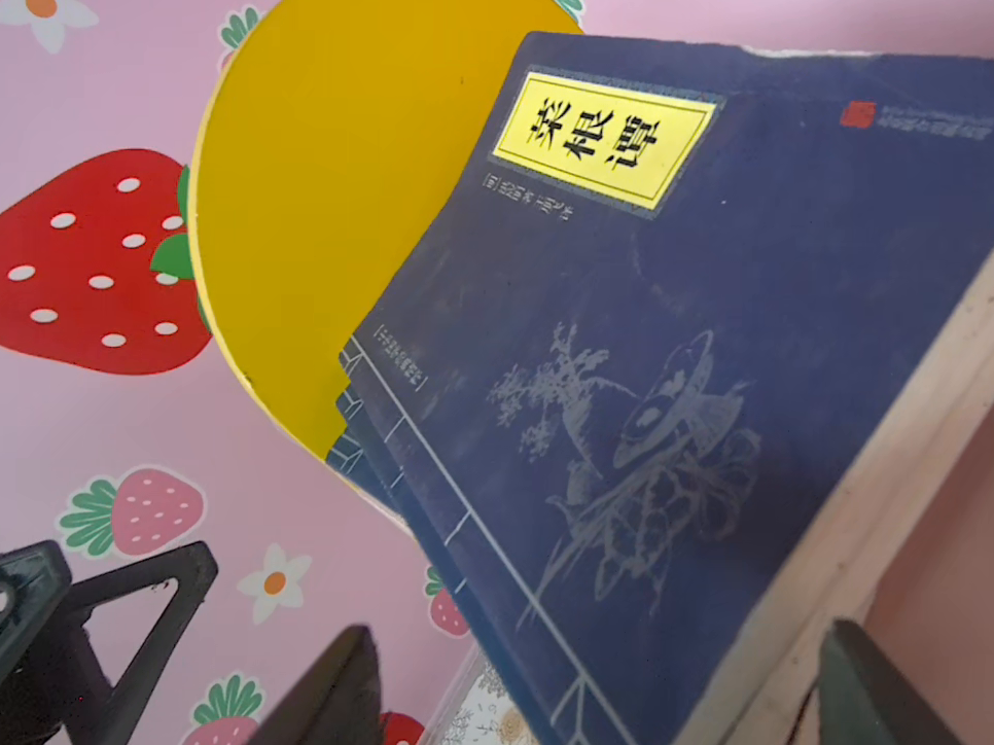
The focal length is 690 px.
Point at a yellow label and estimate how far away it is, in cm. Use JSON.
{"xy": [600, 138], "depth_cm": 19.3}
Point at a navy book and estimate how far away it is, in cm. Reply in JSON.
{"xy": [654, 322], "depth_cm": 14.3}
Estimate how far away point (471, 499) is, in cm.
15.1
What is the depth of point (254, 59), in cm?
22.7
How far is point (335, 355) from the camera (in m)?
0.244
